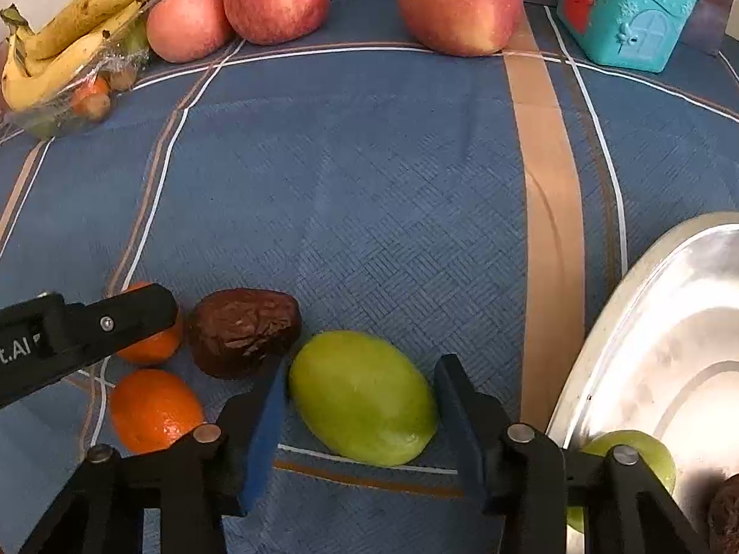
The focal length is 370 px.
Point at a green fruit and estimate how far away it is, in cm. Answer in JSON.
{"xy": [359, 394], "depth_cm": 10.0}
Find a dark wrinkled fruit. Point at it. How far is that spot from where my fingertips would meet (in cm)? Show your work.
Where the fingertips would meet: at (362, 370), depth ≈ 12.9 cm
Dark wrinkled fruit: at (238, 326), depth ≈ 12.3 cm
Forward = object depth − fingertip depth = 12.3 − 12.9 = -0.6 cm
Right of the fingertips ≈ -4.3 cm
Down from the fingertips ≈ -1.6 cm
Total distance = √(forward² + right² + down²) = √((-0.6)² + (-4.3)² + (-1.6)²) = 4.6 cm
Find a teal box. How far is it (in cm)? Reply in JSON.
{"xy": [626, 8], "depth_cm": 12.9}
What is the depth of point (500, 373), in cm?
12.3
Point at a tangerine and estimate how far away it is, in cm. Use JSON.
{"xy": [155, 407], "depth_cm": 11.2}
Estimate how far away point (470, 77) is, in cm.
17.7
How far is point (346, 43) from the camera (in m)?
0.208
